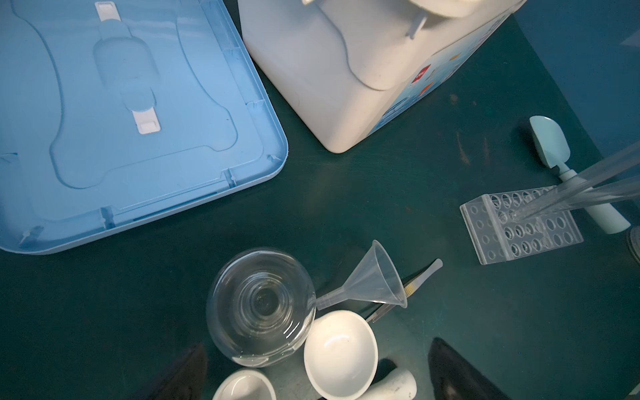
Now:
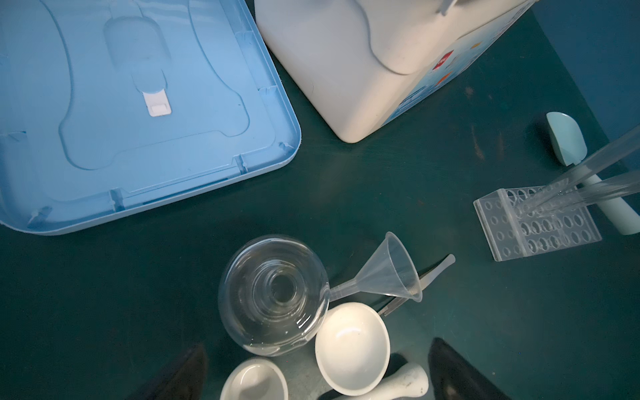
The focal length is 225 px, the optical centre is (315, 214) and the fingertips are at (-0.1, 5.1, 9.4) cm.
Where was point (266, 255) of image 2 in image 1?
[252, 268]
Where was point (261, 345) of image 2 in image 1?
[249, 356]
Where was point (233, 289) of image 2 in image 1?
[220, 303]
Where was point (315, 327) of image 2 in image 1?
[302, 337]
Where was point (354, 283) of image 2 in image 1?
[342, 291]
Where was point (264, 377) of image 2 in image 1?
[254, 387]
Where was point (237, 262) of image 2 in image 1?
[225, 275]
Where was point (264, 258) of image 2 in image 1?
[251, 271]
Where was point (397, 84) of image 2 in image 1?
[377, 99]
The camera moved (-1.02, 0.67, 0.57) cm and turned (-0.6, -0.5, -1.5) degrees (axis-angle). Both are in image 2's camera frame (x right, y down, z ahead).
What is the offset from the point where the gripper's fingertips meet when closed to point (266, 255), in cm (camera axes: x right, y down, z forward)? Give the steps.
Match in image 1: (252, 268)
Lens distortion: small
Corrected for the turn = (252, 268) rotated by (0.6, 0.5, 1.5) degrees = (253, 264)
Parallax in x = 253 - 266 = -13 px
Pixels from centre = 253 - 315 = -62 px
Depth = (focal length * move right - pixels from centre * move ahead) / parallax = (225 * (-1.02) - (-62) * 0.57) / (-13) = (-229.5 - (-35.34)) / (-13) = -194.16 / (-13) = 14.9 cm
Right of the camera ~ -3.3 cm
Down from the camera ~ 2.5 cm
Offset = (right, down, depth) - fingertips = (-3.3, 2.5, 14.9) - (-0.1, 5.1, 9.4) = (-3.2, -2.6, 5.5) cm
Would closing now pinch that exact spot? no
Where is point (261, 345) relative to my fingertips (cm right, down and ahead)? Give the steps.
Match in image 1: (249, 356)
Lens distortion: small
Corrected for the turn = (249, 356) rotated by (0.6, 0.5, 1.5) degrees = (248, 351)
Parallax in x = 248 - 261 = -13 px
Pixels from centre = 248 - 315 = -67 px
Depth = (focal length * move right - pixels from centre * move ahead) / parallax = (225 * (-1.02) - (-67) * 0.57) / (-13) = (-229.5 - (-38.19)) / (-13) = -191.31 / (-13) = 14.7 cm
Right of the camera ~ -3.6 cm
Down from the camera ~ 7.9 cm
Offset = (right, down, depth) - fingertips = (-3.6, 7.9, 14.7) - (-0.1, 5.1, 9.4) = (-3.5, 2.8, 5.3) cm
Would closing now pinch that exact spot? no
